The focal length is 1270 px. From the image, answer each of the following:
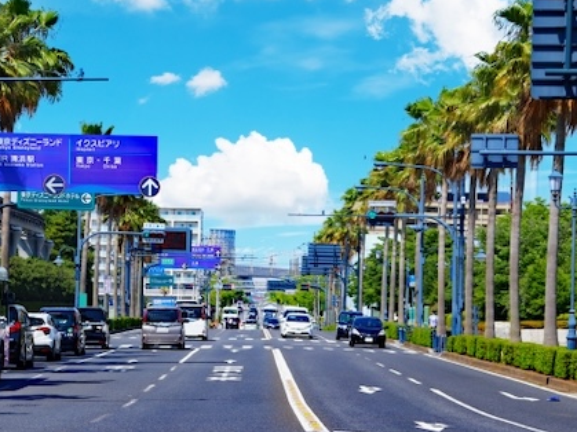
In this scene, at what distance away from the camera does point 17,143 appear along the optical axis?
4108 centimetres

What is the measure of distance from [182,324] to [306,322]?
83.0ft

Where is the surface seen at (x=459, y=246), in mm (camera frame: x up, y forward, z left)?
(-1401, 57644, -7723)

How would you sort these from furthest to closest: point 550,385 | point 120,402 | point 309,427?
1. point 550,385
2. point 120,402
3. point 309,427

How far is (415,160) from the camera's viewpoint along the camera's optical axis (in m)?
75.1

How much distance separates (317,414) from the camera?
21.0 metres

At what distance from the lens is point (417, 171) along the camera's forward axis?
78.0 metres

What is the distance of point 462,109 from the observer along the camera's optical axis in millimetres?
53650

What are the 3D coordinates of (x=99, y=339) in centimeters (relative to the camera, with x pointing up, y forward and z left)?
(-540, 5547, 827)

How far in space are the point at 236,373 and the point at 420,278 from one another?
3446 centimetres

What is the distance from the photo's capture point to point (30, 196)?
49.2 meters

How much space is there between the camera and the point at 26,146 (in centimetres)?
4112

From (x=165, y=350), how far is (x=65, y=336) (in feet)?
26.7

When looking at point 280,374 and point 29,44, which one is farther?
point 29,44

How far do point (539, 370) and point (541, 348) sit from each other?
0.88 metres

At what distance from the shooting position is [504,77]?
4474 centimetres

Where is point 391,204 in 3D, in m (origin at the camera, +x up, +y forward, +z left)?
(0.65, 70.86, -5.75)

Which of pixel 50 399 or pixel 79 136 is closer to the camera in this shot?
pixel 50 399

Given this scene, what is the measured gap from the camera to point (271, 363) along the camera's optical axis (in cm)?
4182

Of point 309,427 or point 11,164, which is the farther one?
point 11,164

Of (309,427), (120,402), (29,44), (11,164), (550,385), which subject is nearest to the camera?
(309,427)

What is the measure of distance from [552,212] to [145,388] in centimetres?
1826

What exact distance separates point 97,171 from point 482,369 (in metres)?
14.8
